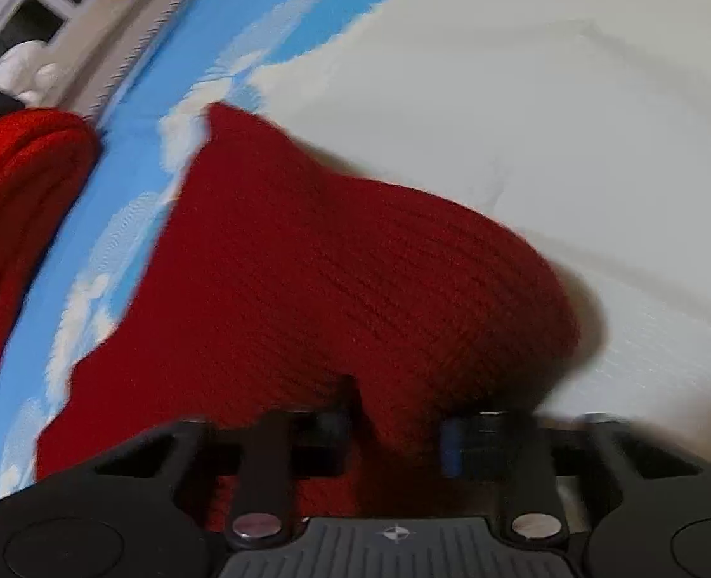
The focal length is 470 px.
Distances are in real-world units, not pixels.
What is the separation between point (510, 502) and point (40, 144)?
2.941ft

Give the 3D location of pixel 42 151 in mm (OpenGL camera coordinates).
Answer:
(-562, 236, -682)

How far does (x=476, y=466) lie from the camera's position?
90 mm

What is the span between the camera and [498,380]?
4.72 inches

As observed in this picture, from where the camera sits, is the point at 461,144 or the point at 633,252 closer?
the point at 633,252

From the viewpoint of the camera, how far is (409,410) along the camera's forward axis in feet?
0.389

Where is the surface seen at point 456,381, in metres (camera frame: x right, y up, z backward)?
(0.026, -0.024, -0.117)

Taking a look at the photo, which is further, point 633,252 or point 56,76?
point 56,76

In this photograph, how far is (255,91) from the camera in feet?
1.360

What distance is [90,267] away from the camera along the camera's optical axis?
0.527 metres

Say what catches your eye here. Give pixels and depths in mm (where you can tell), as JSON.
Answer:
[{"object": "bed", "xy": [687, 136], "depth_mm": 146}, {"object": "dark red knitted garment", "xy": [339, 295]}]

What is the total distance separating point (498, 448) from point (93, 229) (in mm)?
644

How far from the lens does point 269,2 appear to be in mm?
546

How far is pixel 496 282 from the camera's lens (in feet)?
0.394

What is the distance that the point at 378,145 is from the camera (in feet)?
0.868

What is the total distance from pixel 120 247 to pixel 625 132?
48.1 centimetres

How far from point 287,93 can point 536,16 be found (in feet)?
0.701

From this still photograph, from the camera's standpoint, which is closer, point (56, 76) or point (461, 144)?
point (461, 144)
